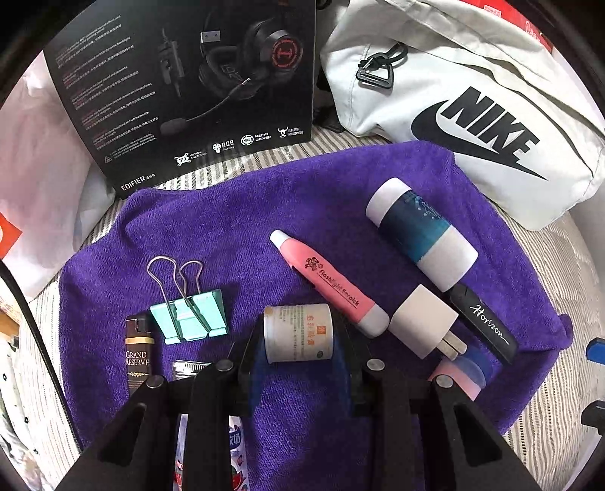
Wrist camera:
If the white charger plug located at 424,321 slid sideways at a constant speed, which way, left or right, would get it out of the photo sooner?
right
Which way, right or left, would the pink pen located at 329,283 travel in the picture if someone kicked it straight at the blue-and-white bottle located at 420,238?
right
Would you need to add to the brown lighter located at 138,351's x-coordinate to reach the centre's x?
yes
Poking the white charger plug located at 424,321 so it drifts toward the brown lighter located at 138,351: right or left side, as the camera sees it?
right
